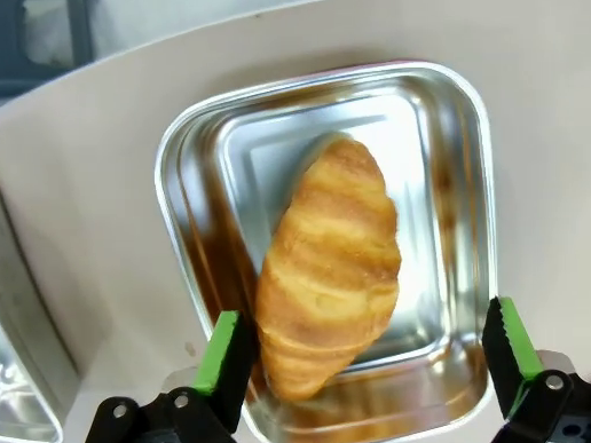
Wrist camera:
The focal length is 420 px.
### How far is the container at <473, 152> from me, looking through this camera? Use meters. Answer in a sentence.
Along the camera's viewing axis, the container at <473, 152> is 0.158 meters out.

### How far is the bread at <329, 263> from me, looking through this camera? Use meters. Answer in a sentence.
Along the camera's viewing axis, the bread at <329, 263> is 0.175 meters out.

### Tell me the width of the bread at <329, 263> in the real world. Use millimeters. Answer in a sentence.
The bread at <329, 263> measures 63 millimeters across.

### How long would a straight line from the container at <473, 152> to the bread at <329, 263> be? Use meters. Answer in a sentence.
The segment joining the container at <473, 152> and the bread at <329, 263> has a length of 0.075 meters.

